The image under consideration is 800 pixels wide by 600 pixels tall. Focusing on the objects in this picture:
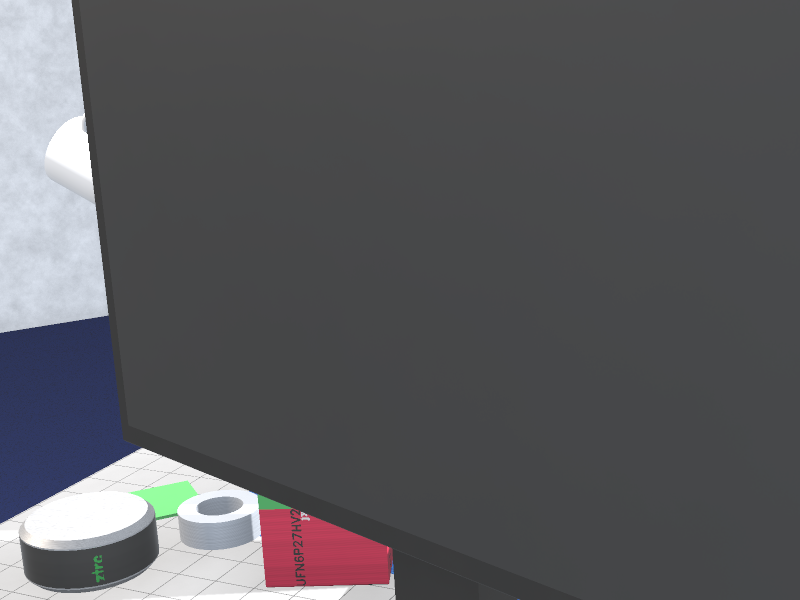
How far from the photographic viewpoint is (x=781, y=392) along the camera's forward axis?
39.2cm

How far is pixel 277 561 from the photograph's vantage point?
73.9 centimetres

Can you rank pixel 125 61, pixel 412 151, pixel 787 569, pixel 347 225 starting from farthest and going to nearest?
pixel 125 61 → pixel 347 225 → pixel 412 151 → pixel 787 569

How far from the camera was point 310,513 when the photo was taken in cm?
59.9

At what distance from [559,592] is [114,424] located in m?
2.776

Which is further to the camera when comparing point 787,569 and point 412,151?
point 412,151

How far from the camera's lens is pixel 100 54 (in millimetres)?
654

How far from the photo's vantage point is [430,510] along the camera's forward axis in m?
0.531

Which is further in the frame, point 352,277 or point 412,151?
point 352,277

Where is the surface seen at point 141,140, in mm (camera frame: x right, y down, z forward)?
(-136, -84, 641)

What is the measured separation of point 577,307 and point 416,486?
0.131 metres

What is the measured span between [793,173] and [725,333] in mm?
59

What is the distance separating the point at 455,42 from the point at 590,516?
18.7 cm

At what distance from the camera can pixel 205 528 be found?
2.617 ft

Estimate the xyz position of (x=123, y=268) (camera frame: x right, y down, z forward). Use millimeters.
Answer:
(-154, -18, 682)

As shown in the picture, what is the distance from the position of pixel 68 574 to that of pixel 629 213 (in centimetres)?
47.2

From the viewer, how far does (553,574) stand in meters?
0.484

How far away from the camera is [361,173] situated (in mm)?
519

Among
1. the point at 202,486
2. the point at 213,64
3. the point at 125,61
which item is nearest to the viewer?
the point at 213,64

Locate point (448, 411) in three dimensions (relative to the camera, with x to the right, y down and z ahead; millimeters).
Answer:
(20, 46, 510)

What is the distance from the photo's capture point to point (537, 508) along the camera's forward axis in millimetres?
483

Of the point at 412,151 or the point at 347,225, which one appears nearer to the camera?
the point at 412,151

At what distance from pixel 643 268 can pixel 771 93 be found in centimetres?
7.7
